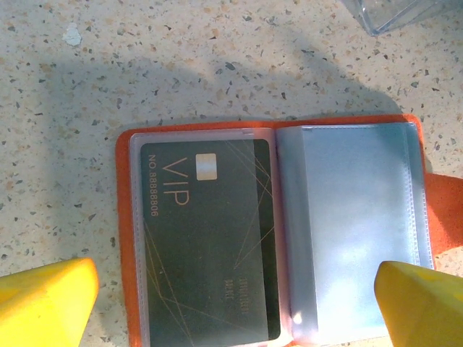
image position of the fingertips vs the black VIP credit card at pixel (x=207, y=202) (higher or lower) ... Lower.
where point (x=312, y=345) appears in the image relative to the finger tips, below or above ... Below.
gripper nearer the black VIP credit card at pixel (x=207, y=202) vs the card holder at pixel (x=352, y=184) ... The black VIP credit card.
